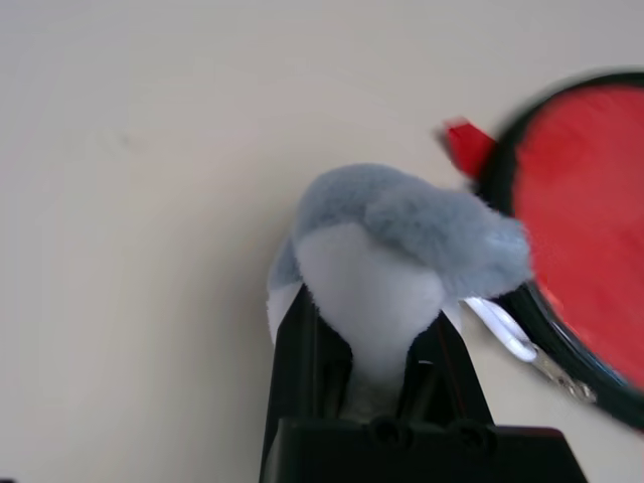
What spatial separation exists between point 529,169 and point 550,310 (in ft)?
0.252

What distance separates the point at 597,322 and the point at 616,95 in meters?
0.136

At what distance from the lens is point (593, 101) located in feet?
0.755

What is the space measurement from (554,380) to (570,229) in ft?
0.256

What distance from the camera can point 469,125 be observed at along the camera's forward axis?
0.739 feet

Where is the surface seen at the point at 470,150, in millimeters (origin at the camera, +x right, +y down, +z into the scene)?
(82, -52, 220)

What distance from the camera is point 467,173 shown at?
8.51 inches

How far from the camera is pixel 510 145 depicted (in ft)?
0.719

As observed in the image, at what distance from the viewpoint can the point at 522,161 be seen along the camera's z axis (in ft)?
0.712

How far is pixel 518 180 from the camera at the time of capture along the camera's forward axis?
21.4 centimetres

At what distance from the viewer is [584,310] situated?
196 mm

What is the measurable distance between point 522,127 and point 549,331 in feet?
0.370

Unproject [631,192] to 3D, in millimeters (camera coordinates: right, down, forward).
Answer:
(170, -28, 217)

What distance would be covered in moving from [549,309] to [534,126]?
0.103m

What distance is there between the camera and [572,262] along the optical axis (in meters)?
0.203

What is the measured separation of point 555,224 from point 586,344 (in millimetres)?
62

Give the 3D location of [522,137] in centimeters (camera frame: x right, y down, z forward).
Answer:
(11.2, -5.9, 22.1)

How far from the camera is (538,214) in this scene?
209 millimetres
